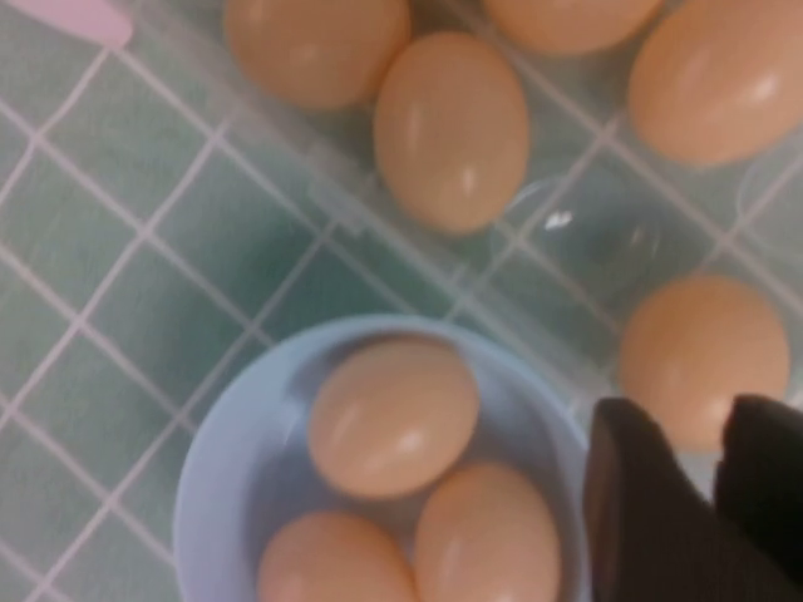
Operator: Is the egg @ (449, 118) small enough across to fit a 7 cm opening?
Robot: yes
